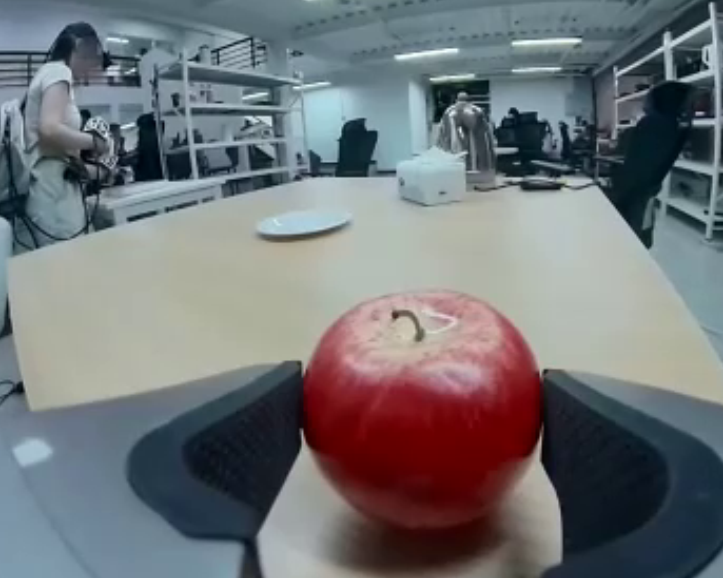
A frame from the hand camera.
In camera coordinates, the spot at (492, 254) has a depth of 32.2 centimeters.
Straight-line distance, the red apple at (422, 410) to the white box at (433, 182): 53.2 centimeters.
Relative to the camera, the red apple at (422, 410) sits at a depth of 7.6 centimeters.
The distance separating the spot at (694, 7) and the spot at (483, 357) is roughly 478.9 centimeters.
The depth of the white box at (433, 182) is 54.6 centimeters.
